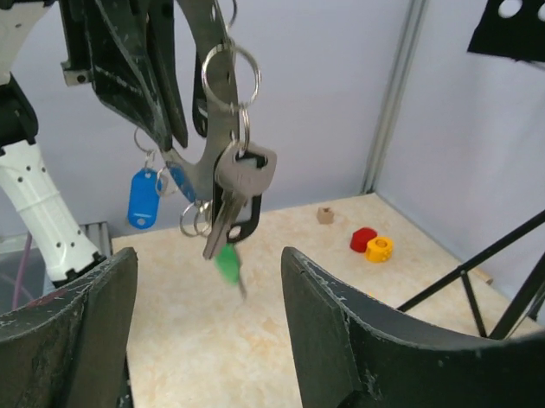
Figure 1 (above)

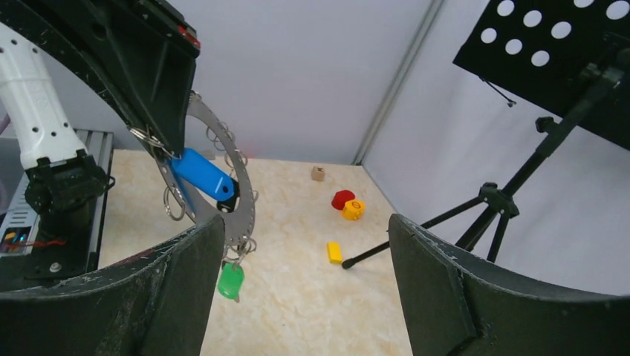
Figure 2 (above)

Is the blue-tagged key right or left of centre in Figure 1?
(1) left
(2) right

1

